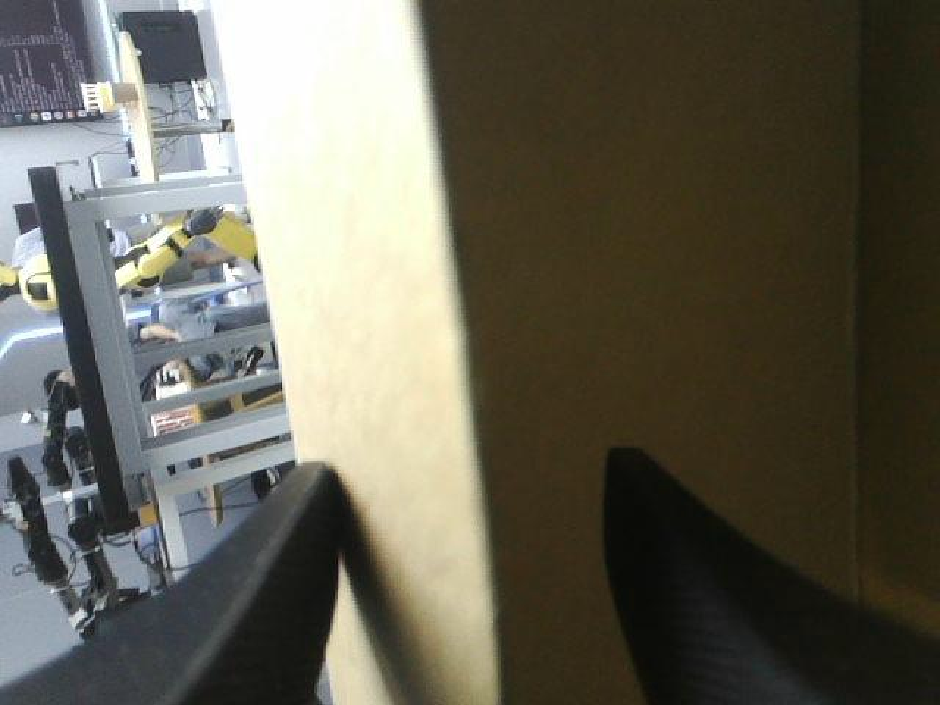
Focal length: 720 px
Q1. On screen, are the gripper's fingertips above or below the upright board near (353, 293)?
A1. In the photo, the gripper's fingertips are below the upright board near (353, 293).

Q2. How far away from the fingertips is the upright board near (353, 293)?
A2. Around 42mm, I'd say.

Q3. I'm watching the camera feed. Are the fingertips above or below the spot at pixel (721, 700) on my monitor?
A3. The fingertips appear above the spot at pixel (721, 700) in the camera image.

